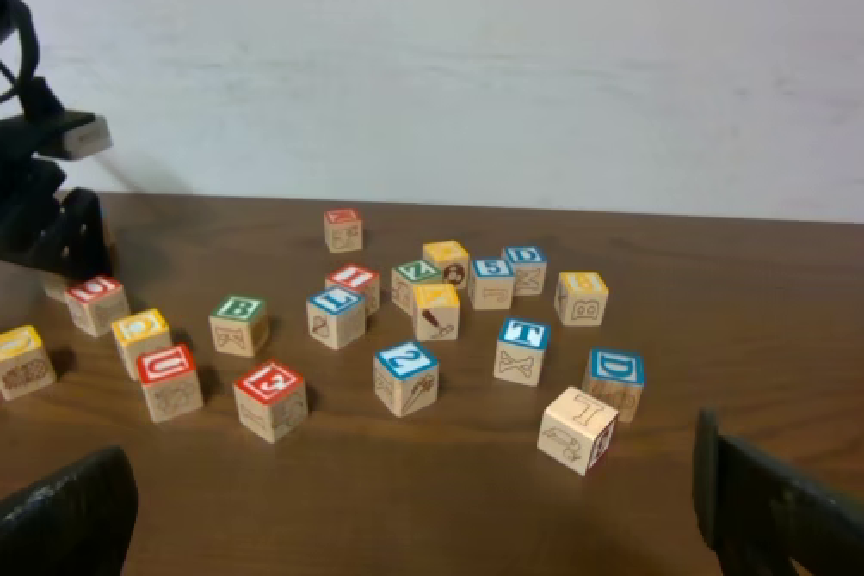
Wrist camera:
The range from the camera to the blue-lettered cube located at (x=407, y=365) is 333 mm.
The real-world width of the red-lettered cube located at (x=269, y=389) is close to 43 mm.
The blue-lettered cube located at (x=407, y=365) is roughly 41 mm across.
In this image, the depth of the red-lettered cube located at (x=269, y=389) is roughly 314 mm.
